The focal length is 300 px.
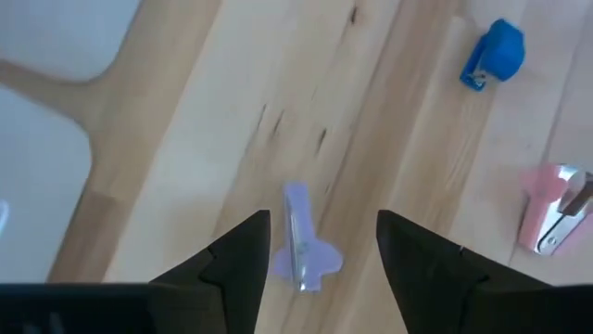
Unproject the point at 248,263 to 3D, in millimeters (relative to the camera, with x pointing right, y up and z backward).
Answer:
(-12, -23, -74)

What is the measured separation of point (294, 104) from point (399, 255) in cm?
10.9

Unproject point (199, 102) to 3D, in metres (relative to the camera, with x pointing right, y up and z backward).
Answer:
(-0.054, 0.037, -0.164)

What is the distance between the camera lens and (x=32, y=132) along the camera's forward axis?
0.491 ft

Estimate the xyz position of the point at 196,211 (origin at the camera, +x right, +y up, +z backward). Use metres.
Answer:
(-0.055, -0.023, -0.162)

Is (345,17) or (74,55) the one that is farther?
(345,17)

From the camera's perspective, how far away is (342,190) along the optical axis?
173mm

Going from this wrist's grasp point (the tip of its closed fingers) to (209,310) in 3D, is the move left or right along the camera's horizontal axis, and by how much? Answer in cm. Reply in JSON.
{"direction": "left", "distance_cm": 2.5}

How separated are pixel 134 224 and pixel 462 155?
0.193 metres

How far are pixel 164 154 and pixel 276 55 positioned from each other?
0.273ft

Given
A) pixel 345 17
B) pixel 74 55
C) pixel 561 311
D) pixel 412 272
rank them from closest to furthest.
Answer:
pixel 561 311
pixel 412 272
pixel 74 55
pixel 345 17

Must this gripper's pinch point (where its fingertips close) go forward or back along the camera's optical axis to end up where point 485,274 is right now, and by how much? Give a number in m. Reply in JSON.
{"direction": "back", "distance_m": 0.048}

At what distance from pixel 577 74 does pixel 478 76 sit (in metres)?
0.080

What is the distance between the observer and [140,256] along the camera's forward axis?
0.158 m

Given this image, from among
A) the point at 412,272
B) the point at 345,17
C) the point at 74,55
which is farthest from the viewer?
the point at 345,17

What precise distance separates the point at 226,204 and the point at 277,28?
104mm

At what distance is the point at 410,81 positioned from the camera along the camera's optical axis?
18.1 cm

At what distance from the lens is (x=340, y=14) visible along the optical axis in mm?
177

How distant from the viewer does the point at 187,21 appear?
165mm

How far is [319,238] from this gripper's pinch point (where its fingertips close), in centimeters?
6.4

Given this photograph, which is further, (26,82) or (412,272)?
(26,82)

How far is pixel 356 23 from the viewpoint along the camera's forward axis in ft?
0.583

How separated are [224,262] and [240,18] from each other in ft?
0.487

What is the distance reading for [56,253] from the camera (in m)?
0.150

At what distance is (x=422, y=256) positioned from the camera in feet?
0.247

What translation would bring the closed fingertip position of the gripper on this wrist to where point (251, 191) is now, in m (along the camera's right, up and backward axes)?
(-0.036, 0.007, -0.057)

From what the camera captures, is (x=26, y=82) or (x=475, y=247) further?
(x=475, y=247)
